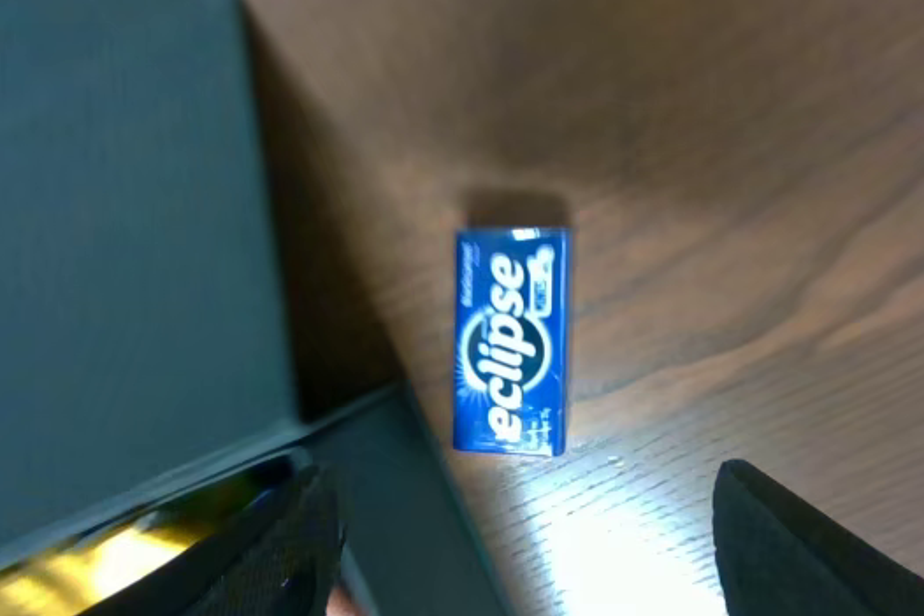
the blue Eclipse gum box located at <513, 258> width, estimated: 0.04 metres.
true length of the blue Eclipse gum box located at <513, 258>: 0.08 metres.
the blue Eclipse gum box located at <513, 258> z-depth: 0.19 metres.
